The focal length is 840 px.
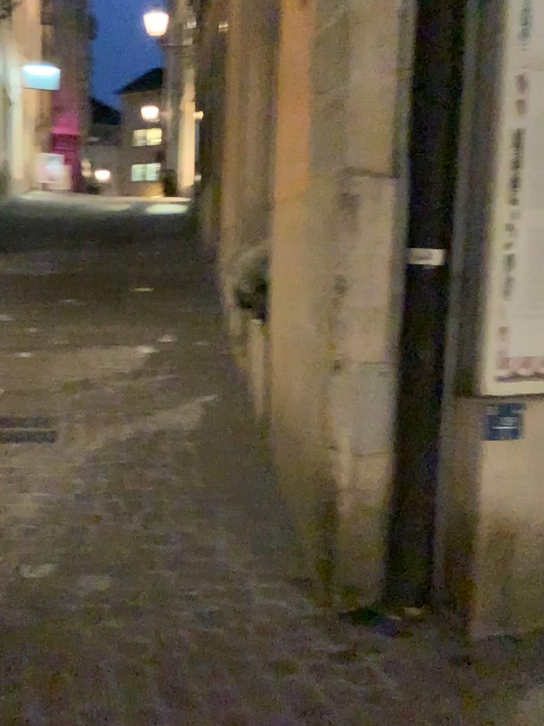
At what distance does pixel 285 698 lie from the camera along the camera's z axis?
2.21 meters

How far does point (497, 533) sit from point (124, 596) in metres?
1.22

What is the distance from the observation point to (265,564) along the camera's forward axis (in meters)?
3.04

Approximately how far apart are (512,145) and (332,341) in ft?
2.71

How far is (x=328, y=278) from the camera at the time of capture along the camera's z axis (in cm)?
266

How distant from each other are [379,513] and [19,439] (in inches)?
83.5

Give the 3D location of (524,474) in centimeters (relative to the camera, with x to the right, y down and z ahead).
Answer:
(82, 36, 274)

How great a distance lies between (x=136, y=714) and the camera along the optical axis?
210cm

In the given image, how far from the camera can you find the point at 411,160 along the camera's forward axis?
2.66 m

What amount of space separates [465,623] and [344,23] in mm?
1935

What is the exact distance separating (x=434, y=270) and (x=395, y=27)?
776 mm

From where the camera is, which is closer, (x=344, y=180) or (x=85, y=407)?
(x=344, y=180)

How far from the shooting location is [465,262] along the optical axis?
2629 mm

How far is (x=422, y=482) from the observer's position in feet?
8.91

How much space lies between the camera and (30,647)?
2375 millimetres

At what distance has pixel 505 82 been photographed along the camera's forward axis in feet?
8.43

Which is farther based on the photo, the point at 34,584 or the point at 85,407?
the point at 85,407

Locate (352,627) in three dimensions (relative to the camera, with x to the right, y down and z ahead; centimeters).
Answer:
(25, 83, 264)

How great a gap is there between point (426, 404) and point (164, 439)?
1855mm

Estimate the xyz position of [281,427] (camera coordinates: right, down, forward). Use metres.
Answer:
(0.04, 0.27, 3.46)
